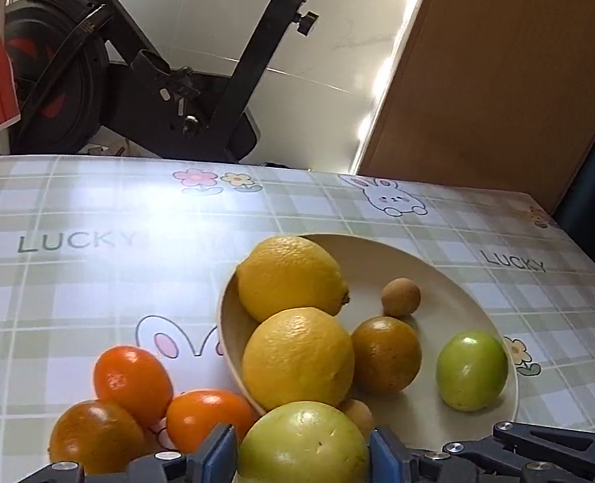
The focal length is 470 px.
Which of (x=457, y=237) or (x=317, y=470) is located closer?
(x=317, y=470)

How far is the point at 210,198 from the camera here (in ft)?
1.306

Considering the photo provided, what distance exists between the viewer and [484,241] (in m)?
0.466

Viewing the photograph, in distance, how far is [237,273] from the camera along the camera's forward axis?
0.905ft

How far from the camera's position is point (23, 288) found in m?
0.263

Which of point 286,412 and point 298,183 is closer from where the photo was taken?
point 286,412

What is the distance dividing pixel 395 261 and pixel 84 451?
9.92 inches

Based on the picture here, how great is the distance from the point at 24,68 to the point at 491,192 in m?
1.092

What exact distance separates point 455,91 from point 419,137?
8.9 cm

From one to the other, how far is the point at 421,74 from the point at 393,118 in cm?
7.8

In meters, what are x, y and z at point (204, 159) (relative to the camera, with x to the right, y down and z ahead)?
(-0.217, -0.198, 1.093)

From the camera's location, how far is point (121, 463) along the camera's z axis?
0.164 metres

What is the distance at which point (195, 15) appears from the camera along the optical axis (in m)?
1.174

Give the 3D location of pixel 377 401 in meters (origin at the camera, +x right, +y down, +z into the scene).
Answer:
(0.046, 0.091, 0.257)

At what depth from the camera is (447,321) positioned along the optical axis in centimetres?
32.2

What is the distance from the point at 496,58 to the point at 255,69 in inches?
20.85

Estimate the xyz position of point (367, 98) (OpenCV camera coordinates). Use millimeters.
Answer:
(183, -387, 1219)

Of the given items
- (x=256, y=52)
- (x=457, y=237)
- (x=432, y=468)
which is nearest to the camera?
(x=432, y=468)

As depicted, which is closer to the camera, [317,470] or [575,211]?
[317,470]

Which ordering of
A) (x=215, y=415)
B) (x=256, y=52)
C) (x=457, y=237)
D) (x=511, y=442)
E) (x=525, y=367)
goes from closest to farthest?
1. (x=511, y=442)
2. (x=215, y=415)
3. (x=525, y=367)
4. (x=457, y=237)
5. (x=256, y=52)

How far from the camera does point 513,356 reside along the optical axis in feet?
1.071

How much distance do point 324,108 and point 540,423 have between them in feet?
3.583

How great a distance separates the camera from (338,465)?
0.421 feet
